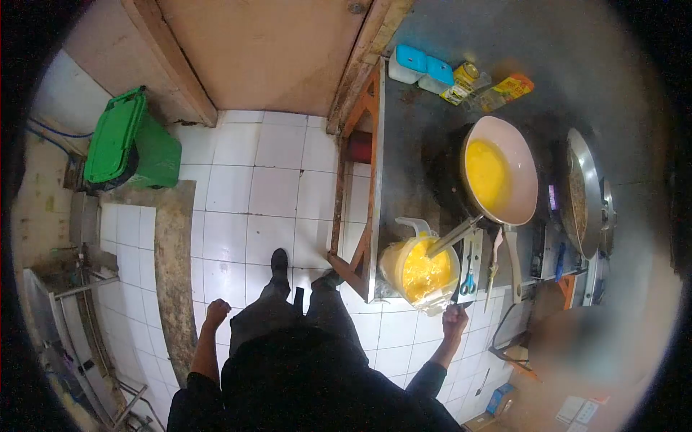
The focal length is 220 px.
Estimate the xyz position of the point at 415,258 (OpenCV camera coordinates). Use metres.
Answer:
(0.133, 0.072, 0.439)

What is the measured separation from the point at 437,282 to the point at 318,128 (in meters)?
1.272

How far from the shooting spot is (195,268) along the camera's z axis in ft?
3.827

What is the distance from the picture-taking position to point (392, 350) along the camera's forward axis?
1432 mm

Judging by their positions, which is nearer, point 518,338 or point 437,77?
point 437,77

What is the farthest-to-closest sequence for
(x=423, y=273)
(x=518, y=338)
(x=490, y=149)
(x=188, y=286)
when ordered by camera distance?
1. (x=518, y=338)
2. (x=188, y=286)
3. (x=490, y=149)
4. (x=423, y=273)

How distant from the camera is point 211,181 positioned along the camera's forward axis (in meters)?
1.206

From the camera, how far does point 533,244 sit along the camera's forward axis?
748 millimetres

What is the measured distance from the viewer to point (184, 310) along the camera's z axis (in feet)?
3.611

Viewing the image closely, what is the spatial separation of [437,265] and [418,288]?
0.068 metres

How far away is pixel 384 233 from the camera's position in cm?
60.0

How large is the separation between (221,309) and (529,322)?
293.2cm

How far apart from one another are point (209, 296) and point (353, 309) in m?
0.966

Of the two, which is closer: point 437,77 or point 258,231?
point 437,77

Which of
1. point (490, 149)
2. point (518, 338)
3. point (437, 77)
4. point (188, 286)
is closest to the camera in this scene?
point (490, 149)

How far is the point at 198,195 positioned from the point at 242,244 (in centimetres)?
44.4

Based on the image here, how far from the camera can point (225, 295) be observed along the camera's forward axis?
1191 millimetres

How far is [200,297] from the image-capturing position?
3.748 feet

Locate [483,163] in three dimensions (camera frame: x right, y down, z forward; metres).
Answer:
(0.369, -0.166, 0.517)

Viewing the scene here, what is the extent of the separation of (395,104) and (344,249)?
36.99 inches

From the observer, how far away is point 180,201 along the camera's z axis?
114.9 centimetres

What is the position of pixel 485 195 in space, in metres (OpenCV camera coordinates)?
(0.370, -0.077, 0.521)
